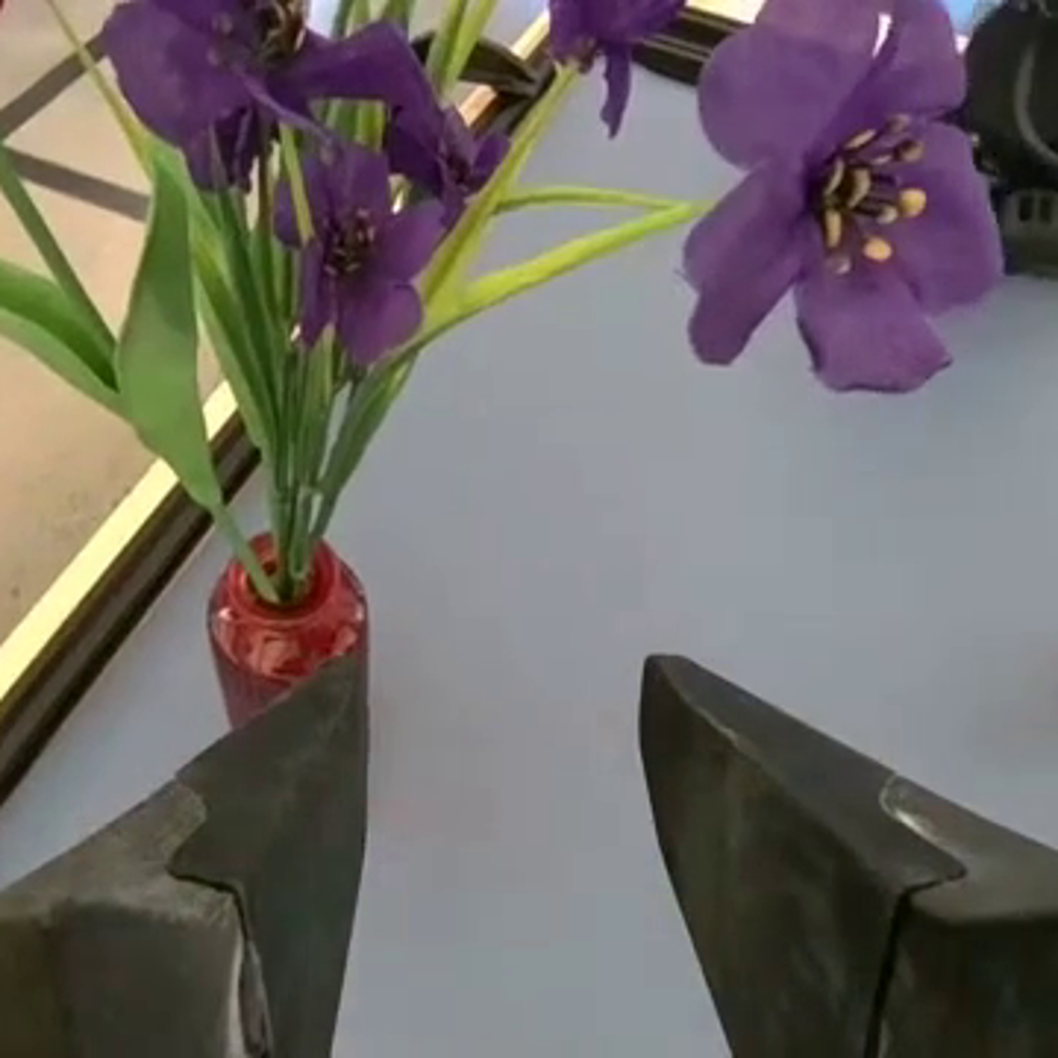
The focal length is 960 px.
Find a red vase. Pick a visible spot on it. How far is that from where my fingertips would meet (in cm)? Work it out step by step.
Where the fingertips would meet: pixel (506, 704), depth ≈ 11.0 cm
Red vase: pixel (286, 627), depth ≈ 29.4 cm
Ahead = object depth - fingertip depth = 29.4 - 11.0 = 18.4 cm
Right of the fingertips ≈ -5.1 cm
Down from the fingertips ≈ 0.8 cm
Distance = sqrt(ahead^2 + right^2 + down^2) = sqrt(18.4^2 + (-5.1)^2 + 0.8^2) = 19.1 cm
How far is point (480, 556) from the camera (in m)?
0.463
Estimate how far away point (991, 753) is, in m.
0.419
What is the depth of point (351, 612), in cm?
30.5
